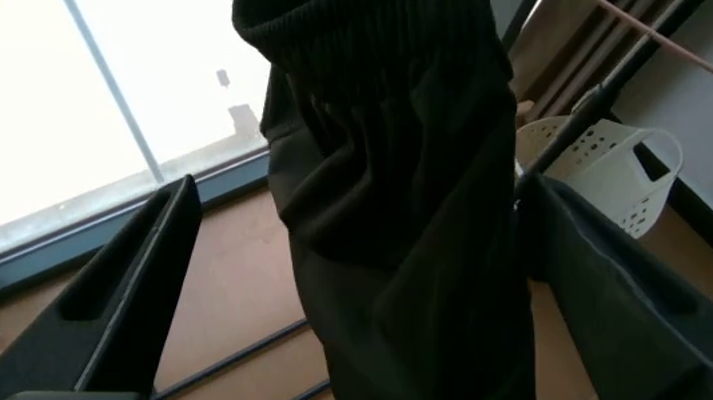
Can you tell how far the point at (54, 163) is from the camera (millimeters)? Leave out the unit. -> 1080
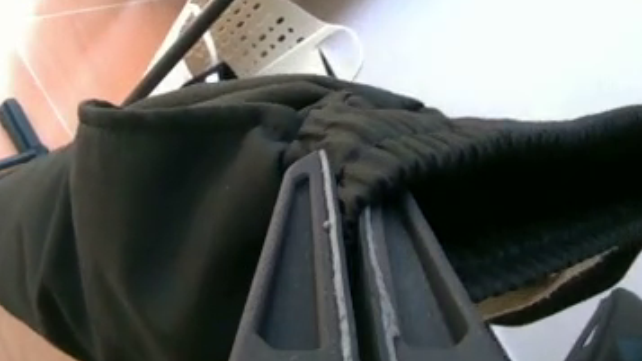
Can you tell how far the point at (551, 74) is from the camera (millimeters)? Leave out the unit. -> 1389
